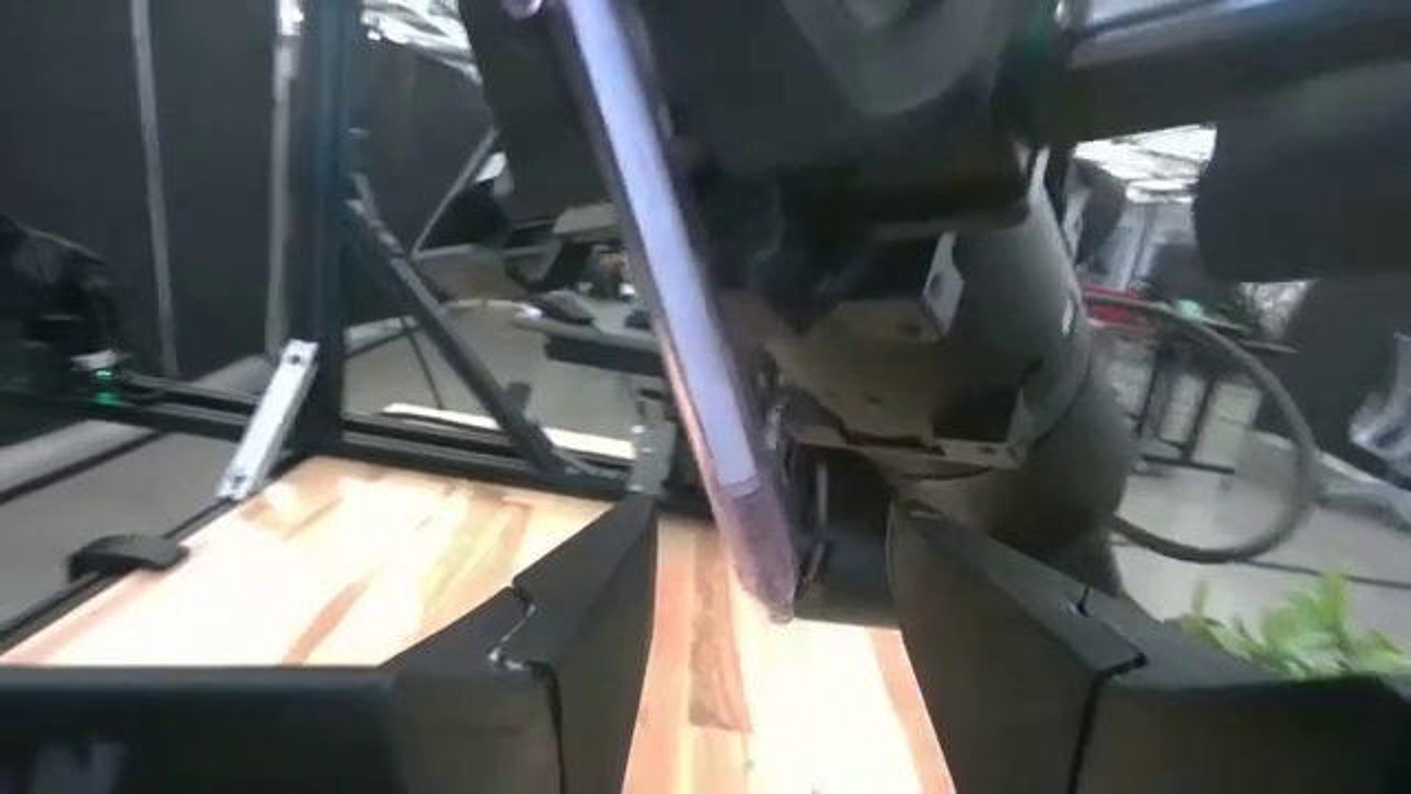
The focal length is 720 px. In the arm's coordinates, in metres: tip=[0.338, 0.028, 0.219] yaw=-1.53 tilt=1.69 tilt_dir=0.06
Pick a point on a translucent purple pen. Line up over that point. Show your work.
Translucent purple pen: at (671, 309)
Where the gripper would land: (777, 523)
Offset right in the picture ≈ -0.021 m
Offset up in the picture ≈ -0.011 m, after correcting for the viewing angle (in raw pixels, the point is above the landing spot)
Picture right, in the arm's axes = (cos(yaw), sin(yaw)) = (cos(-1.53), sin(-1.53)) = (0.041, -0.999)
Picture up, in the arm's axes = (-sin(yaw), cos(yaw)) = (0.999, 0.041)
Move = offset right * picture right + offset up * picture up = -0.021 * (0.041, -0.999) + (-0.011) * (0.999, 0.041) = (-0.012, 0.021) m
New position = tip + move = (0.338, 0.028) + (-0.012, 0.021) = (0.326, 0.049) m
Length of the move = sqrt((-0.012)^2 + 0.021^2) = 0.024 m
Already lined up (within 0.02 m)? 0.024 >= 0.02, so no
